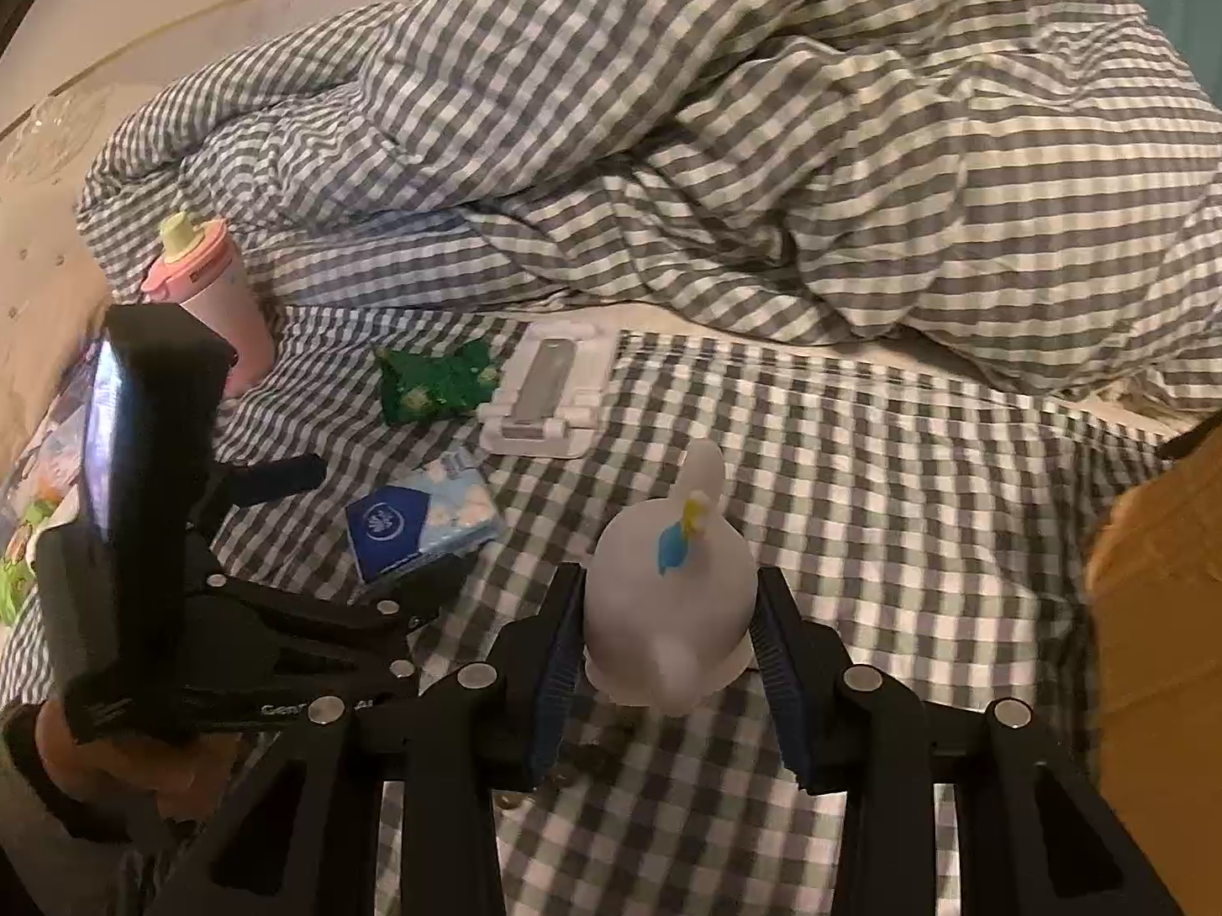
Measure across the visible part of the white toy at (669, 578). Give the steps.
Real size ~ 3.6 cm
Opposite edges: (586, 578), (756, 578)
Size in pixels = 756 - 586 = 170 px
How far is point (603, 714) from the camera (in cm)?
17.8
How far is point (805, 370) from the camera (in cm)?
29.2
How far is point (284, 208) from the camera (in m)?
0.307
